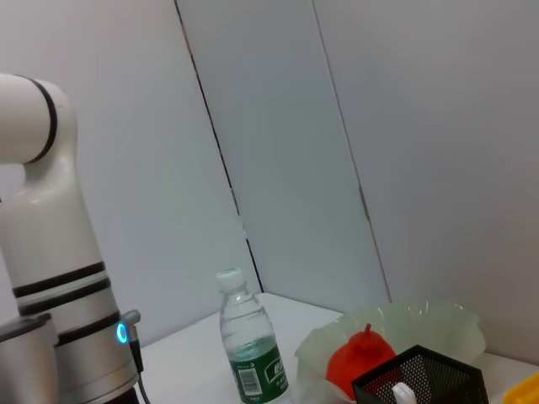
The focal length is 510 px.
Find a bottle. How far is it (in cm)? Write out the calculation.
Position in the image: (248, 354)
Endpoints: (223, 344), (273, 330)
Apparent size = √((273 - 223)² + (344 - 330)²) = 52 px
Actual size ≈ 5.9 cm
Distance from the camera = focal length × actual size / apparent size = 510 × 5.9 / 52 = 57.9 cm
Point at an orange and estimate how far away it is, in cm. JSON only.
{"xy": [358, 358], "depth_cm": 56.0}
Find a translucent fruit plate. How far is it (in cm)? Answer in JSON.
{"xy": [429, 323], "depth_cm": 64.1}
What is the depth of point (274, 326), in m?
0.875
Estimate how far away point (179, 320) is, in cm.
100.4
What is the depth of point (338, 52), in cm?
66.2
